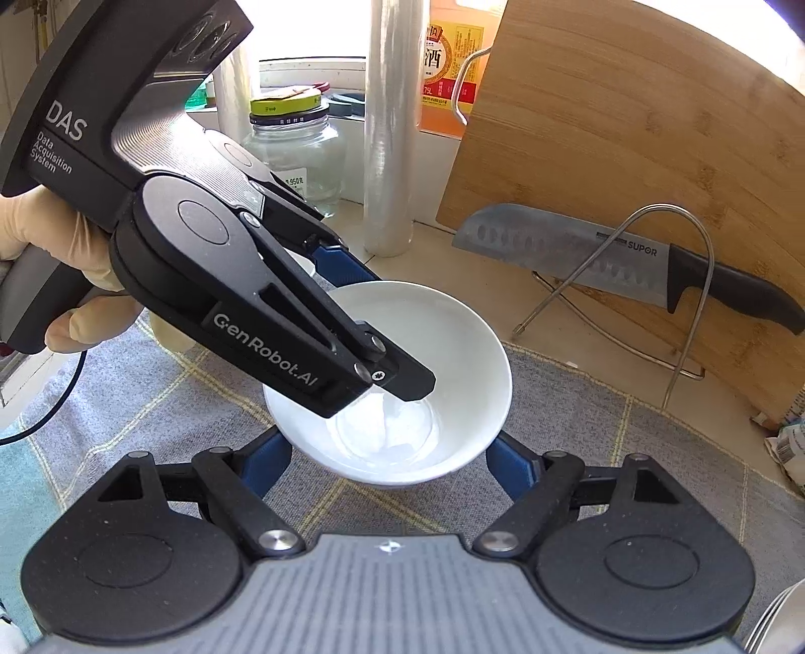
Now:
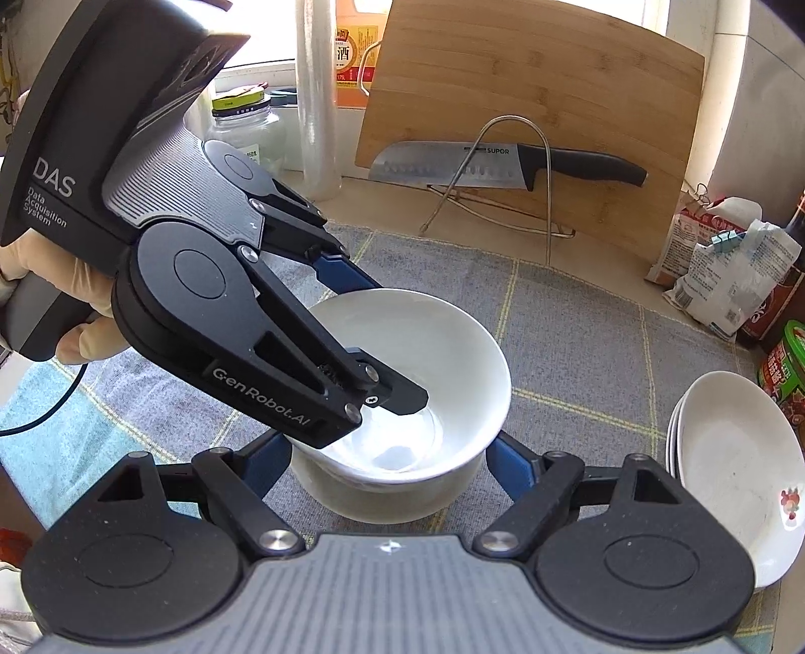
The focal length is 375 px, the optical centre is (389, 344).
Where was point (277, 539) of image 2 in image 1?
on the gripper
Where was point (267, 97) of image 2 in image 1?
[325, 103]
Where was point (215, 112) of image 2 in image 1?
[253, 118]
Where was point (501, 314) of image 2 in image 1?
hidden
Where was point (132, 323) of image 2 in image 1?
on the gripper
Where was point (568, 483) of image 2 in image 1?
on the gripper
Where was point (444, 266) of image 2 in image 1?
[541, 400]
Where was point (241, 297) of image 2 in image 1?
moved
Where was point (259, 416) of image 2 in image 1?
on the gripper
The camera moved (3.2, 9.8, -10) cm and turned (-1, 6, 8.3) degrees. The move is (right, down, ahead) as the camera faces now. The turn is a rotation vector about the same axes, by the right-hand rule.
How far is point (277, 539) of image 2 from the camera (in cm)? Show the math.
In image 1: it moves with the camera, so can't triangulate
Depth by eye ≈ 5.6 cm
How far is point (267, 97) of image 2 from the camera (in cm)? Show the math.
In image 1: (325, 103)
Lens distortion: too large to triangulate
Depth by eye ≈ 40.1 cm
